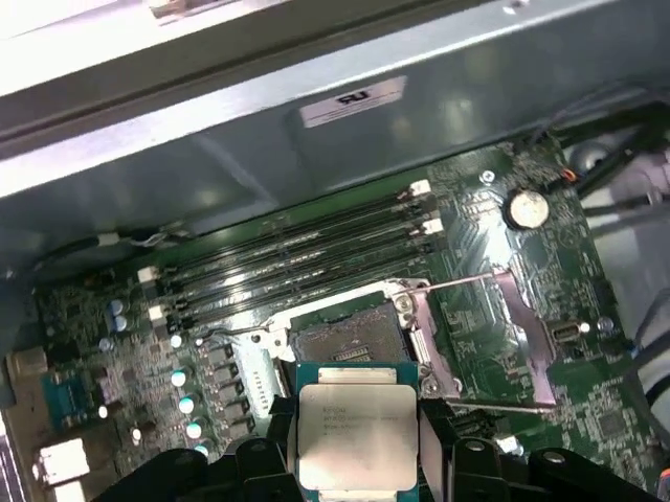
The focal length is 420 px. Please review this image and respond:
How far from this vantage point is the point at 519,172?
22.6 centimetres

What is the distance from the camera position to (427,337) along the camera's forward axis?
0.22 meters

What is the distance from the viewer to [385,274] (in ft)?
0.74

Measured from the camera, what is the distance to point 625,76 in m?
0.18

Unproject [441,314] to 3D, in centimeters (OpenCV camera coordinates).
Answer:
(5.8, 3.2, 22.6)

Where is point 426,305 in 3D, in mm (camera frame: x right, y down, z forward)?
(50, 27, 225)

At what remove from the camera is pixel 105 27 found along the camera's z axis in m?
0.26

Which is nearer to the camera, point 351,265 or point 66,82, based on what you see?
point 66,82

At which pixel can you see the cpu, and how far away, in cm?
[357,429], 14.4 cm

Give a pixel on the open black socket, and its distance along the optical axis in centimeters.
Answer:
(343, 343), 22.3 centimeters

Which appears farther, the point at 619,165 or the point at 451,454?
the point at 619,165

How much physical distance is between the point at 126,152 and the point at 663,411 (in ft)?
0.96

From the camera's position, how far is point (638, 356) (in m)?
0.20

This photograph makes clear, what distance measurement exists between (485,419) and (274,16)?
0.21m

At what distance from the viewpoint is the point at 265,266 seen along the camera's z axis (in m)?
0.23

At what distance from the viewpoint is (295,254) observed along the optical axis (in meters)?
0.23

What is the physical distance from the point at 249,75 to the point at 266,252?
0.504ft

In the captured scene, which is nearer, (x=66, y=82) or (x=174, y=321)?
(x=66, y=82)

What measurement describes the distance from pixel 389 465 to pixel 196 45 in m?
0.14
